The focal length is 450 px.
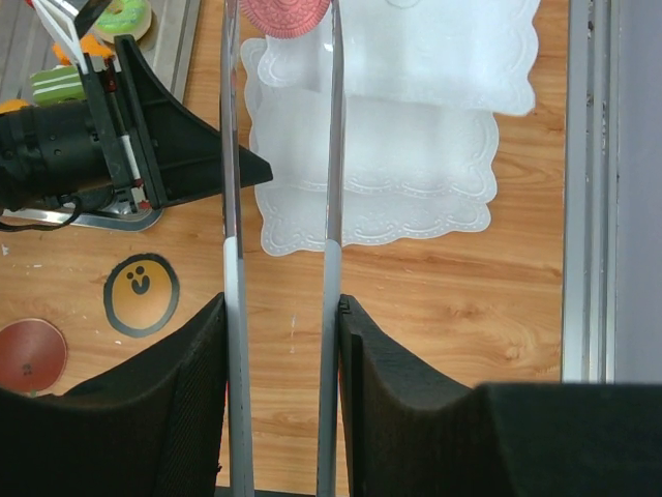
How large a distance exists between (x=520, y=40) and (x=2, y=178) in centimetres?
53.0

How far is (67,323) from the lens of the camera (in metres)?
0.47

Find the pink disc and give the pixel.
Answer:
(284, 16)

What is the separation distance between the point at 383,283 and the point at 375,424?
42.9cm

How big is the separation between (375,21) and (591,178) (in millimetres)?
310

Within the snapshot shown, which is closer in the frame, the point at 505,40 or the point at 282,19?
the point at 282,19

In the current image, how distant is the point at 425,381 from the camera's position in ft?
0.26

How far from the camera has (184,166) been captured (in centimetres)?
27.6

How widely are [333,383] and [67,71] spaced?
0.50 meters

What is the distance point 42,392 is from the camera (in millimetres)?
457

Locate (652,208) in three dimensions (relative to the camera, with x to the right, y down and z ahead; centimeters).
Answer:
(35.3, -4.4, 50.8)

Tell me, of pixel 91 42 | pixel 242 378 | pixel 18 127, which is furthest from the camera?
pixel 91 42

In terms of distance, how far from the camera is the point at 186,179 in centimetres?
27.8

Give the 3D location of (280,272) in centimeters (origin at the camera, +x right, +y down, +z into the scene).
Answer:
(-5.6, 2.7, 48.7)

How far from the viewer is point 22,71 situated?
0.49 m

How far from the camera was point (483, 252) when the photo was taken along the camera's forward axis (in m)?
0.50

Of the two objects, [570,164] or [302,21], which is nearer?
[302,21]

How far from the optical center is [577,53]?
0.55 m
